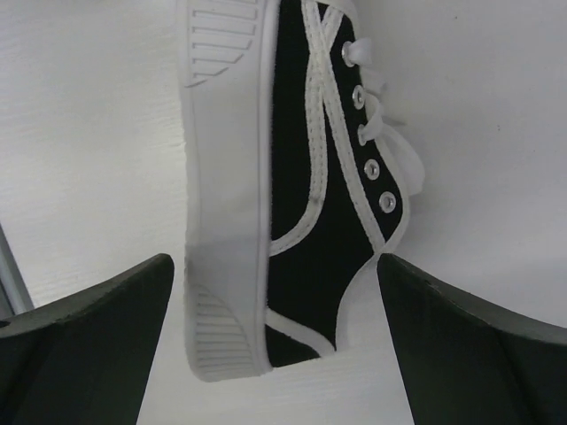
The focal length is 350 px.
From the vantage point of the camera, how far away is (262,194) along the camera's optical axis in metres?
0.13

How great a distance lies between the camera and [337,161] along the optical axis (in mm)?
134

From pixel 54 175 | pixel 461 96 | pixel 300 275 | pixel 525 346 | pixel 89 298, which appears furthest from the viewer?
pixel 54 175

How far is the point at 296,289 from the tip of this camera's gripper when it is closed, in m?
0.01

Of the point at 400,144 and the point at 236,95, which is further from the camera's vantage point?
the point at 400,144

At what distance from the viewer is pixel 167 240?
0.23m

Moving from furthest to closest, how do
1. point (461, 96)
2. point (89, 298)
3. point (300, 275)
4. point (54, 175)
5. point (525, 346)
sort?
point (54, 175)
point (461, 96)
point (300, 275)
point (89, 298)
point (525, 346)

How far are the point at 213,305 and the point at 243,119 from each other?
0.254 feet

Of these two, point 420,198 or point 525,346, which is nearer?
point 525,346

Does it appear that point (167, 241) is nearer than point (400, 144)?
No

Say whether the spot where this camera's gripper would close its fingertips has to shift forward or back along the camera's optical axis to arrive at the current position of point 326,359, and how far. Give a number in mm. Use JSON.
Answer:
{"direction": "forward", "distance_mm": 88}

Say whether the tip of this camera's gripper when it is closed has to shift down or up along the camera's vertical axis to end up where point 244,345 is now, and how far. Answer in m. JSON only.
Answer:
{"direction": "down", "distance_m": 0.038}

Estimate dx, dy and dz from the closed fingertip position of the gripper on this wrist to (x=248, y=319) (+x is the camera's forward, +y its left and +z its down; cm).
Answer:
(0.1, 1.1, 2.5)

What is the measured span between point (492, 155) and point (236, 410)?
242mm

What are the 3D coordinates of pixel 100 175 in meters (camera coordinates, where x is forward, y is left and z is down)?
(0.222, 0.118, -0.026)

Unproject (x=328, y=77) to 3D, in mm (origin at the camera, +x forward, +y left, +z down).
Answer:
(124, -16, -49)

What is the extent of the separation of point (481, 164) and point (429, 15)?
8.8 centimetres

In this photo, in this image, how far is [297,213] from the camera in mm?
139

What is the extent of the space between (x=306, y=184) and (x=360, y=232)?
3.1 centimetres

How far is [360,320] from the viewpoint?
229 millimetres

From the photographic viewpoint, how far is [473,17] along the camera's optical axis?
18.6 centimetres

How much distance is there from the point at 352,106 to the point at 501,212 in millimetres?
136

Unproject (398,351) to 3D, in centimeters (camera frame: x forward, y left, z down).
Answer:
(12.8, -4.3, 5.1)

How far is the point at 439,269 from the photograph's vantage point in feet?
0.71

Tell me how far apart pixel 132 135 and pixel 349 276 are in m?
0.16

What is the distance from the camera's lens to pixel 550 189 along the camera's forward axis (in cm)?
20.2

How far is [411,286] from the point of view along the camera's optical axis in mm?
114
